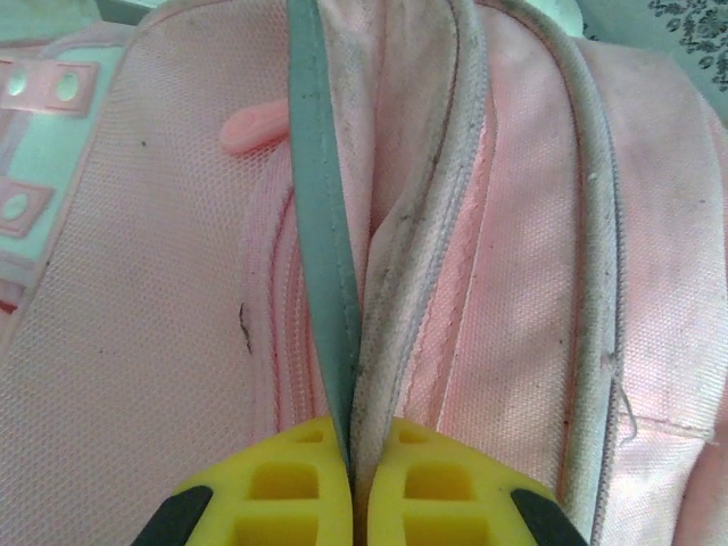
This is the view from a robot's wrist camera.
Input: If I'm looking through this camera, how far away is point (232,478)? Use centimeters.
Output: About 6.6 centimeters from the camera.
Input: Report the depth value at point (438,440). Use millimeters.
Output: 79 millimeters from the camera.
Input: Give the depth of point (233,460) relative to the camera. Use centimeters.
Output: Approximately 7.1 centimeters.
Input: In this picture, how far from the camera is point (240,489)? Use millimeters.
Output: Estimated at 64 millimeters.
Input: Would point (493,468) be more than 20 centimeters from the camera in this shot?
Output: no
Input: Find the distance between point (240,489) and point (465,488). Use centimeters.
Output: Roughly 3.3 centimeters in a straight line.
